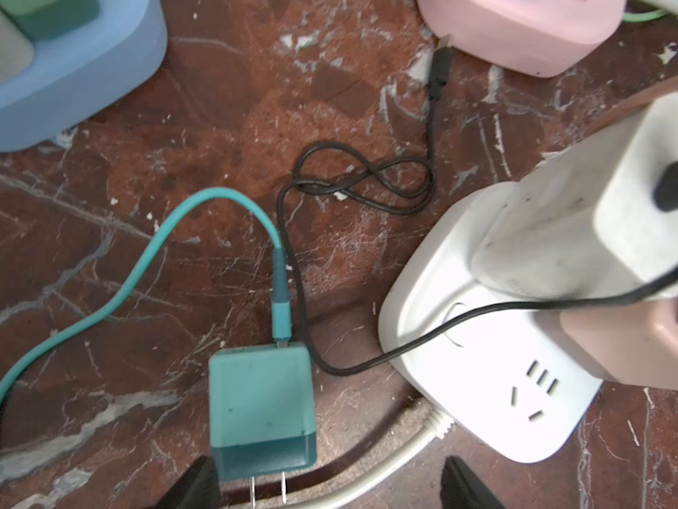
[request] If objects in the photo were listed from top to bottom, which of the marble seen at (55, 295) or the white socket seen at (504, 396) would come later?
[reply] The white socket.
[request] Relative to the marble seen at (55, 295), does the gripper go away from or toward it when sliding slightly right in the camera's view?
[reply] Away from.
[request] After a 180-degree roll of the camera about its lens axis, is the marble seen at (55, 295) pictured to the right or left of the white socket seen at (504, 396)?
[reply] Right.
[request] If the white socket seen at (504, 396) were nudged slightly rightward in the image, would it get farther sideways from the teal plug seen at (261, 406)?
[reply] Yes.
